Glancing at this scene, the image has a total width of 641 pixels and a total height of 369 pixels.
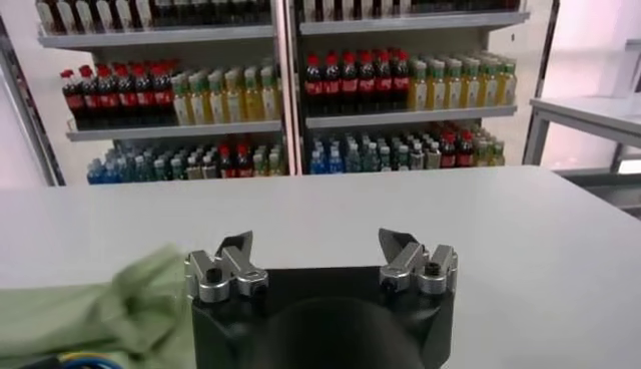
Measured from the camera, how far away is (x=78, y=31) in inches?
47.90

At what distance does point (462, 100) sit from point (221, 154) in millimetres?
1015

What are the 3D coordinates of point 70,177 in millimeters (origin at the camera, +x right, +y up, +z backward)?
(-1581, 50, -2027)

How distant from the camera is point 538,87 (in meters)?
1.193

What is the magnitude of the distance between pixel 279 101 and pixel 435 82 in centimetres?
62.3

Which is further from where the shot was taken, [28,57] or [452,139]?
[28,57]

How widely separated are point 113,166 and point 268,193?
3.897 feet

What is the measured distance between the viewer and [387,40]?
1.484 metres

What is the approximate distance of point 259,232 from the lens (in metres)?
0.422

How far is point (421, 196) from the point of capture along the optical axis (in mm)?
500

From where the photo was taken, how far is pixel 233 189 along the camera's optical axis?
54.4 centimetres

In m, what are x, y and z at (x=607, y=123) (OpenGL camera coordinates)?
(0.752, 0.165, -0.863)

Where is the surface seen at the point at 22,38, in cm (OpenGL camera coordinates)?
(-161.7, 78.9, -175.2)

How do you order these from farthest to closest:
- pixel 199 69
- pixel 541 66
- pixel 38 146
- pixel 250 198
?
1. pixel 38 146
2. pixel 199 69
3. pixel 541 66
4. pixel 250 198

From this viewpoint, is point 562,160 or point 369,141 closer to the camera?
point 369,141

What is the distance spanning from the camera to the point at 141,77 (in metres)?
1.273

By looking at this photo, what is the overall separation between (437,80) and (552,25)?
16.06 inches

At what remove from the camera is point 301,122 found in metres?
1.268

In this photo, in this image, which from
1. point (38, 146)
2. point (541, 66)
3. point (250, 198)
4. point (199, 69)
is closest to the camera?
point (250, 198)

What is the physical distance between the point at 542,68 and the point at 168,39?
1358mm

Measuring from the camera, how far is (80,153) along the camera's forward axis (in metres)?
1.967

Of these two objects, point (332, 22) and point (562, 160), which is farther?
point (562, 160)

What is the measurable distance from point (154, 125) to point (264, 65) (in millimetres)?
554
